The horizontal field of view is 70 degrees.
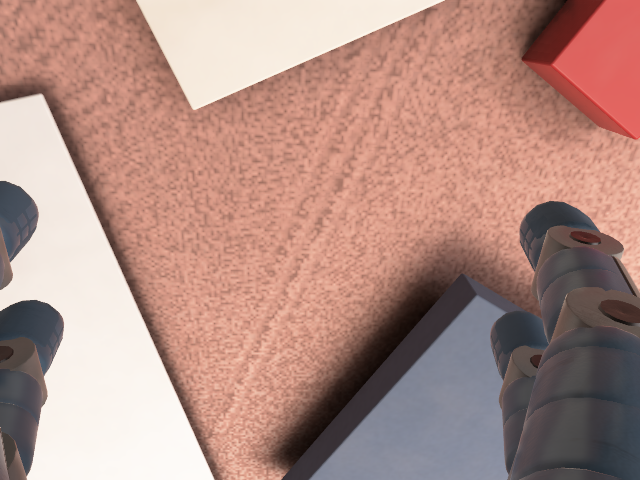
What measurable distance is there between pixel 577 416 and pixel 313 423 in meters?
0.466

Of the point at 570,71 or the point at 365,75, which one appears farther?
the point at 365,75

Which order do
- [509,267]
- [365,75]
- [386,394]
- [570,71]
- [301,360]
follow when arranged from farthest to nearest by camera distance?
[301,360] → [509,267] → [386,394] → [365,75] → [570,71]

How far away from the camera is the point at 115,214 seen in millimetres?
373

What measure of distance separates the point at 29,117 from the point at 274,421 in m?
0.356

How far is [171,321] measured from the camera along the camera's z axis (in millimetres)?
421

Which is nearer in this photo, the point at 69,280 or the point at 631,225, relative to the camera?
the point at 69,280

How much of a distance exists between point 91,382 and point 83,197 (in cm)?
18.4

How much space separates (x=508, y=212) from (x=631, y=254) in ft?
0.424

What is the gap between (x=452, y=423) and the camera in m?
0.405

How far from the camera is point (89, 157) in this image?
0.352m

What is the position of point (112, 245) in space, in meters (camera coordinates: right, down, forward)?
(-0.174, 0.005, 0.385)

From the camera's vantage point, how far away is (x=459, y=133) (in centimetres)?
35.9

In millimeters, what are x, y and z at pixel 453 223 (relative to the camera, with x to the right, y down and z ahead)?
(114, -14, 392)

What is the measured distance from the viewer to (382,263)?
1.332ft

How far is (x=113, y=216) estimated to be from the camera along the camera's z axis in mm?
374

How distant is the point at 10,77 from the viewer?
1.065ft

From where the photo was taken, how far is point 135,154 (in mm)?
353

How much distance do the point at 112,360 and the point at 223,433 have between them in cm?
14.7

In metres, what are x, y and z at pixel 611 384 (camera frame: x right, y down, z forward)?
(0.038, 0.019, 0.060)

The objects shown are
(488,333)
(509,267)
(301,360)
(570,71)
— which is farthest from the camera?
(301,360)

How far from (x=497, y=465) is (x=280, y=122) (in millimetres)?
371
